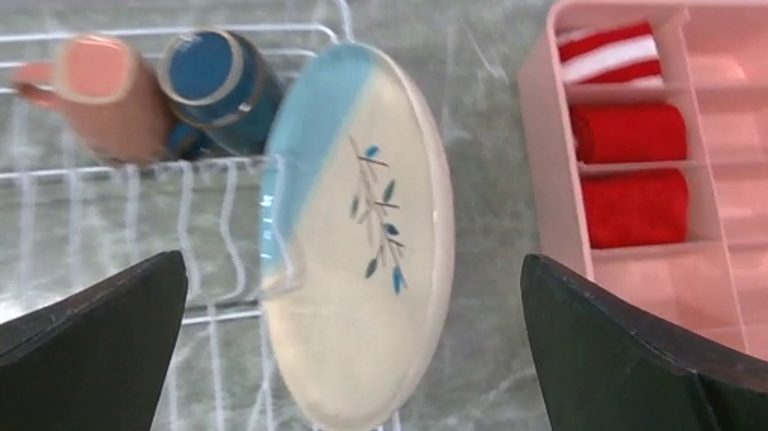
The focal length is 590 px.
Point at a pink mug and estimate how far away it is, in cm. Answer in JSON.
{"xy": [99, 84], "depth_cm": 32.4}
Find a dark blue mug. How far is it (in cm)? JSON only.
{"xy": [224, 89], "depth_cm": 34.3}
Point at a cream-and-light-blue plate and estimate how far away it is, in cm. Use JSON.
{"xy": [356, 239], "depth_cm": 30.1}
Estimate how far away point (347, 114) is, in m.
0.32
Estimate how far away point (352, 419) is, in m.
0.29
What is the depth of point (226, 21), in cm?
46.5
